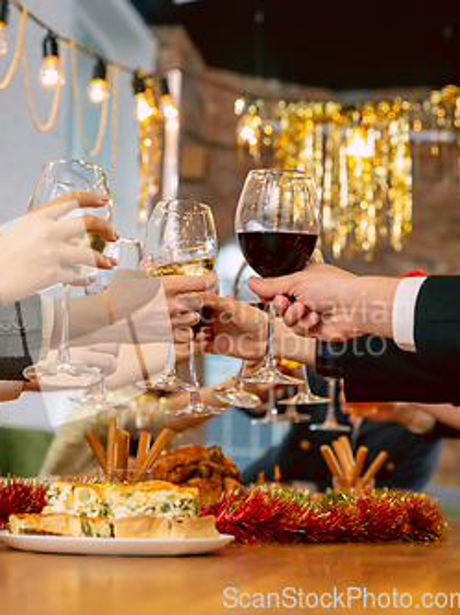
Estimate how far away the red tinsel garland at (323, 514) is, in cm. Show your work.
Endpoints: (202, 514), (443, 514)
Physical size: about 30.8 cm
Apparent size = 443 - 202 = 241 px
Focal length: about 810 px
Distance from the camera = focal length * physical size / apparent size = 810 * 30.8 / 241 = 103.5 cm
